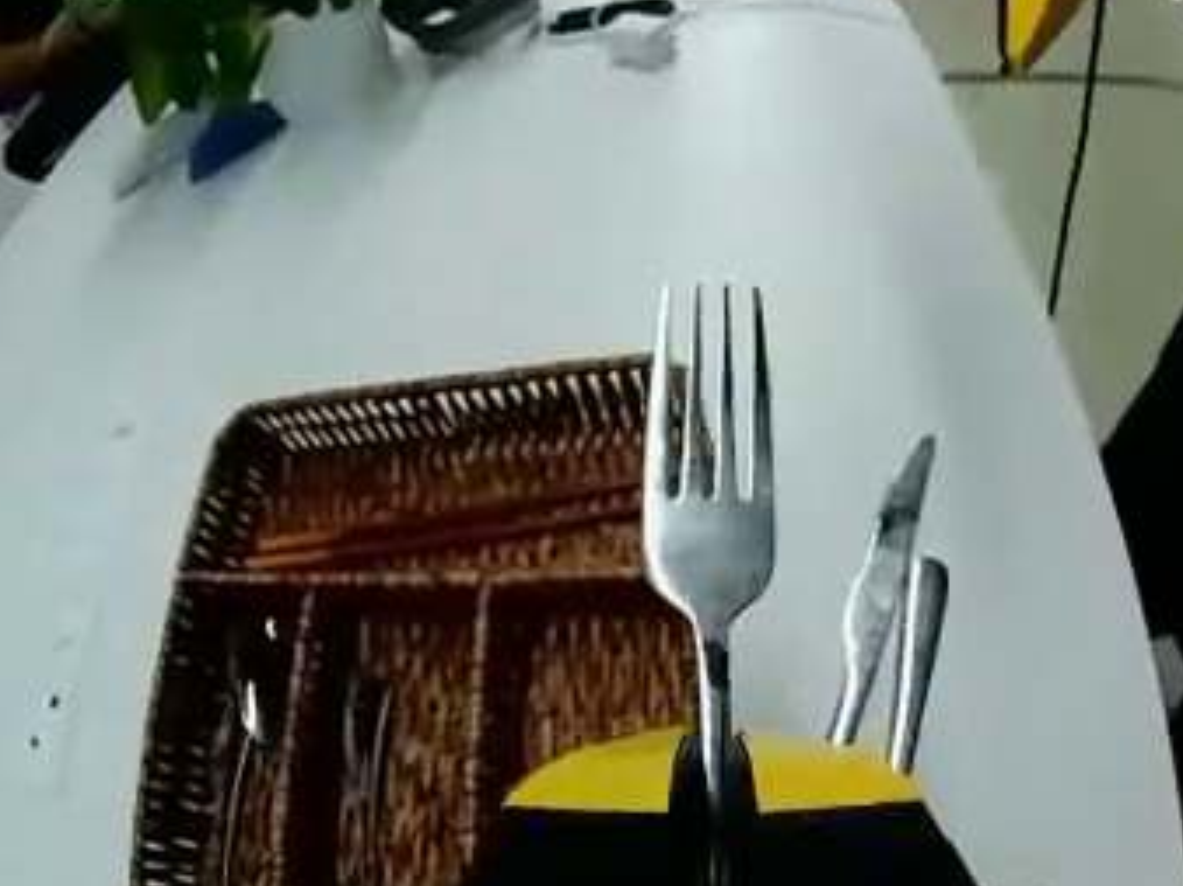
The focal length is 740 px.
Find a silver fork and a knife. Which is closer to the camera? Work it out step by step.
Silver fork: pixel (708, 530), depth ≈ 13.1 cm
Knife: pixel (873, 607), depth ≈ 29.4 cm
Comparison: 13.1 < 29.4
Answer: silver fork
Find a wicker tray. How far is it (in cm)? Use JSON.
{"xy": [509, 642], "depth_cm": 28.4}
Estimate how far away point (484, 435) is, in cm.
35.9
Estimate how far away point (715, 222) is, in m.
0.438
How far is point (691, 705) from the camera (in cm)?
27.5
